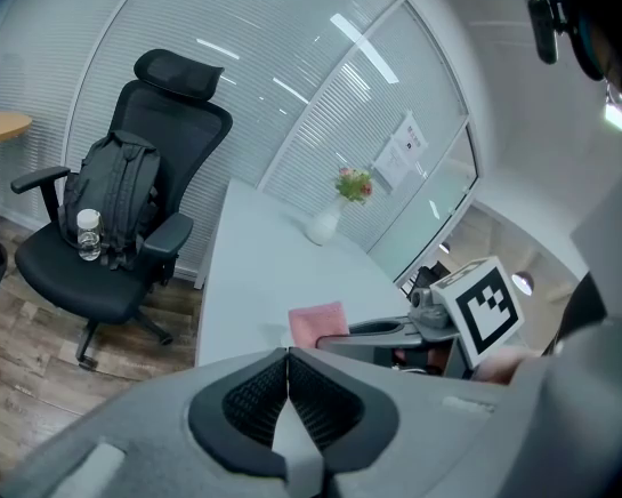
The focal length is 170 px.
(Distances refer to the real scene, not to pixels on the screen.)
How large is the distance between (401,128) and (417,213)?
0.814m

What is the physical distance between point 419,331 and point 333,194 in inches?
41.76

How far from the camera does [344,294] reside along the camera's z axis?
0.449 meters

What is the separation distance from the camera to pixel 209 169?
743mm

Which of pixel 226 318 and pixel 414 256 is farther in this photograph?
pixel 414 256

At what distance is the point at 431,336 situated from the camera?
119 millimetres

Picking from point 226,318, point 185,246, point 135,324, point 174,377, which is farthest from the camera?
point 185,246

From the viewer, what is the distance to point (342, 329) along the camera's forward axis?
17.4 centimetres

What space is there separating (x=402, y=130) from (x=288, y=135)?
802mm

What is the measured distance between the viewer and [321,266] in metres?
0.508

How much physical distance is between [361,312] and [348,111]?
1.036 metres

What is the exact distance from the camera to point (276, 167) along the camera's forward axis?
2.880 feet

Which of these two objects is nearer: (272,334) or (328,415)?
(328,415)

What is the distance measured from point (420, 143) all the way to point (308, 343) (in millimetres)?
1560

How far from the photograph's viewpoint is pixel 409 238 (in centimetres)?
170.4

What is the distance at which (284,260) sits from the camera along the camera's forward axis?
1.297 feet

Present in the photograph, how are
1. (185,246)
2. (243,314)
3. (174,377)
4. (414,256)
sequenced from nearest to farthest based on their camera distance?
(174,377)
(243,314)
(185,246)
(414,256)

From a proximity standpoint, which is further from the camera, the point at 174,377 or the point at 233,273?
the point at 233,273

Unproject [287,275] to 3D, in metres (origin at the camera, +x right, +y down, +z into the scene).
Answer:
(-0.049, 0.055, 0.348)

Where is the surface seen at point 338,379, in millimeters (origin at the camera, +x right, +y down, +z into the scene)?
(13, 56, 63)

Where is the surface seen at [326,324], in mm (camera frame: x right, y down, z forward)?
(18, 82, 177)

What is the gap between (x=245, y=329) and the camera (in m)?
0.184

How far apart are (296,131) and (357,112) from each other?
402 mm
